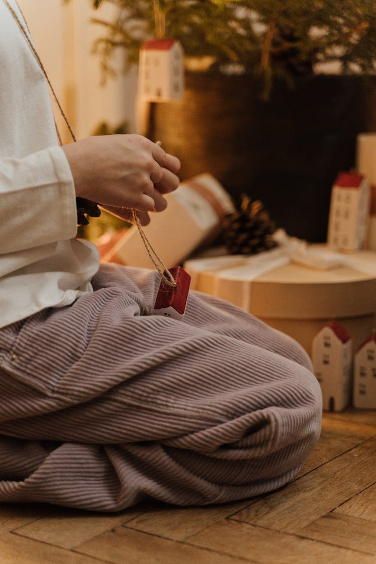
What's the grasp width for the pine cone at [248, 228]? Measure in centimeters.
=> Around 7.4 cm across.
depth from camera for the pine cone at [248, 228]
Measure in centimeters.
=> I'd estimate 151.1 cm.
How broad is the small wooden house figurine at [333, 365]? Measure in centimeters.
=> 4.4 cm or so.
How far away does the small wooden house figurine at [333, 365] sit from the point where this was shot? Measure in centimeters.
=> The small wooden house figurine at [333, 365] sits about 135.4 cm away.
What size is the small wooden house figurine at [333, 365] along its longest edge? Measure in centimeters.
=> It's 10.5 cm long.
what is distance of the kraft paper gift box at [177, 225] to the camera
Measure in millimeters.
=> I'd say 1481 mm.
